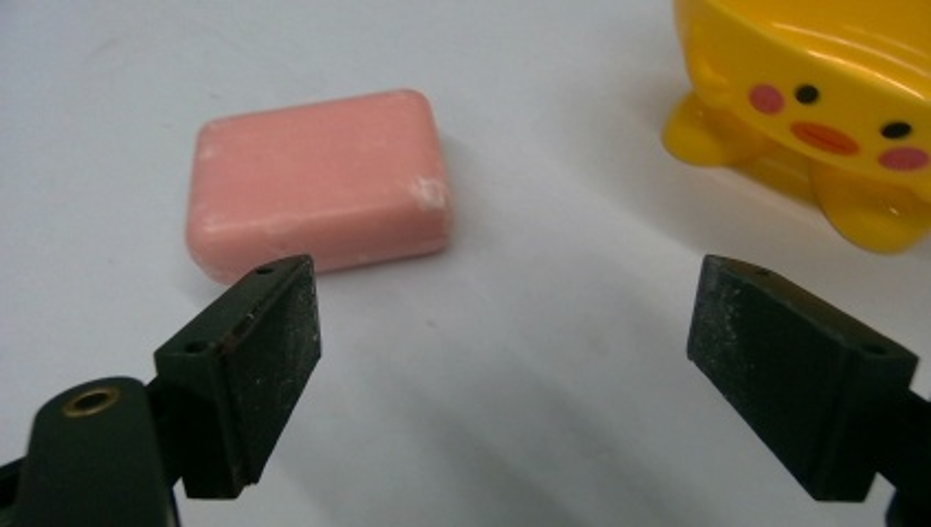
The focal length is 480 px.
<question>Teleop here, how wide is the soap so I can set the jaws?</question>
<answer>74 millimetres</answer>
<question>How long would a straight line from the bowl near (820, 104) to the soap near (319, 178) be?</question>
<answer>135 millimetres</answer>
